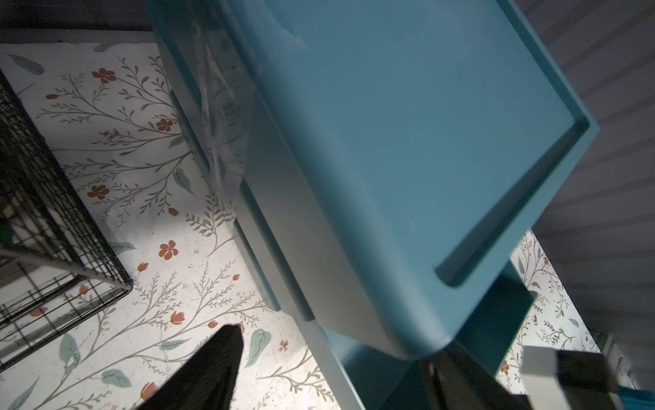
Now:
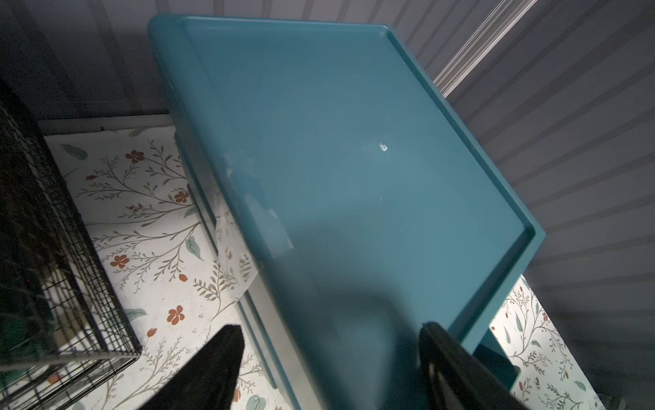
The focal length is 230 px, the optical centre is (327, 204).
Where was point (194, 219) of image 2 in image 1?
[181, 149]
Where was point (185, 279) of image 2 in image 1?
[176, 213]
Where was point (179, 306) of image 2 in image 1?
[171, 241]
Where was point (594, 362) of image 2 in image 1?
[586, 302]
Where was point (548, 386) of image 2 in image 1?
[544, 323]
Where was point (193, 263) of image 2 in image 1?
[183, 197]
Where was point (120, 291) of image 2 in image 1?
[102, 224]
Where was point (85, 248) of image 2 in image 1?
[54, 175]
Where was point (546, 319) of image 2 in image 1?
[546, 263]
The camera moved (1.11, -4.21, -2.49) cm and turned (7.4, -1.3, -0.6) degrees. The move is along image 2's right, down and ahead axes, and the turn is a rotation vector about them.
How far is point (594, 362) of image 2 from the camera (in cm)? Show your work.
Same point in image 1: (586, 302)
Lens distortion: small, but non-square pixels can throw off triangulation
Estimated depth ≈ 46.8 cm
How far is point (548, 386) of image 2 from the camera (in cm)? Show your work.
Same point in image 1: (544, 323)
Lens distortion: small, but non-square pixels can throw off triangulation
Estimated depth ≈ 38.4 cm
